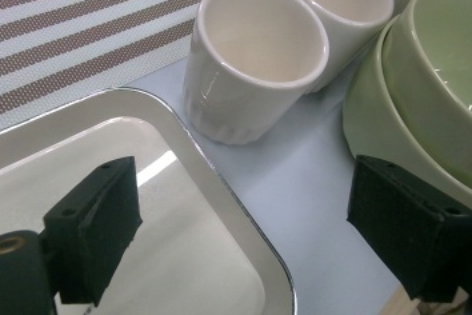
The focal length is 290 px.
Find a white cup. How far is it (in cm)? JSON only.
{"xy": [258, 58], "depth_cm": 17.7}
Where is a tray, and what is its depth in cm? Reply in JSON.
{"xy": [203, 264], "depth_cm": 14.7}
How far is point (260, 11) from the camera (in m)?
0.151
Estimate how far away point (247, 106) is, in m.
0.136
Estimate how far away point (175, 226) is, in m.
0.151
